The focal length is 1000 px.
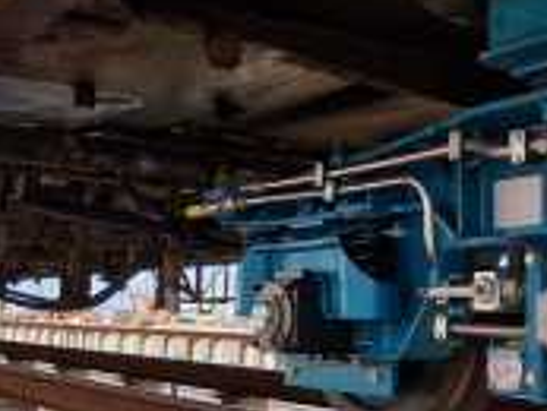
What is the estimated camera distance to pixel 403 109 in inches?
172

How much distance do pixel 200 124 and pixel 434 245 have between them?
8.00 ft

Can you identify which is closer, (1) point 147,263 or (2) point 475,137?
(2) point 475,137

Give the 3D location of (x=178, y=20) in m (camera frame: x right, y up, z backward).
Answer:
(-0.28, 0.54, -2.91)

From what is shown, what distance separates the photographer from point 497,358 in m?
2.39

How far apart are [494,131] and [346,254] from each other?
55cm

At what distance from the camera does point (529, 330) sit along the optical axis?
2.32 m

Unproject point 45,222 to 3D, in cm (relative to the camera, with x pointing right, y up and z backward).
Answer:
(-161, -12, -692)

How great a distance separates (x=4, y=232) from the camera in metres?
7.34

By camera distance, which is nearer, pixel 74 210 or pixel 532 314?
pixel 532 314

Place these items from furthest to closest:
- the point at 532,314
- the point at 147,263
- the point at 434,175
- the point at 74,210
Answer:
1. the point at 147,263
2. the point at 74,210
3. the point at 434,175
4. the point at 532,314

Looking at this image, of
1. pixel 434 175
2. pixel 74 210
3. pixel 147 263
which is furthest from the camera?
pixel 147 263

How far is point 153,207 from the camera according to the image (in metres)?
5.84

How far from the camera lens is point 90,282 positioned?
8951 mm

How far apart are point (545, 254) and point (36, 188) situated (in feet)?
12.4

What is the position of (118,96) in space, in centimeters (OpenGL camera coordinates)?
(-68, 47, -428)

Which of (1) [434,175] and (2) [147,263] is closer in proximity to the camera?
(1) [434,175]

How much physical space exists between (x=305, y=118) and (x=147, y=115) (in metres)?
0.73

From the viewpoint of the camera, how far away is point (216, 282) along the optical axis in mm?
9214

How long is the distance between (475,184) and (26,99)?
2299mm

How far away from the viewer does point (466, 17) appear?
3011 millimetres

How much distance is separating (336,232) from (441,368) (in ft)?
1.66

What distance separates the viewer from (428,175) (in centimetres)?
285
